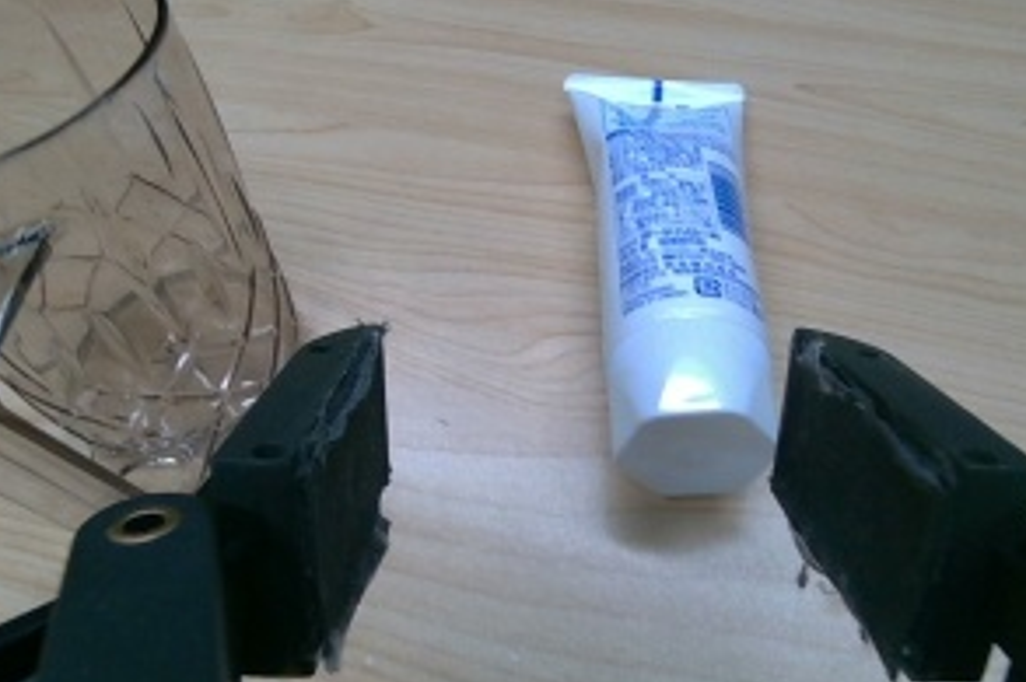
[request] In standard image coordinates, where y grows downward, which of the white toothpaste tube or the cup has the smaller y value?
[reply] the cup
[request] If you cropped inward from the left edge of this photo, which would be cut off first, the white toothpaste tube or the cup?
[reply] the cup
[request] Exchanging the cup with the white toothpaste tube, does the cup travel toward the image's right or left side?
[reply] right
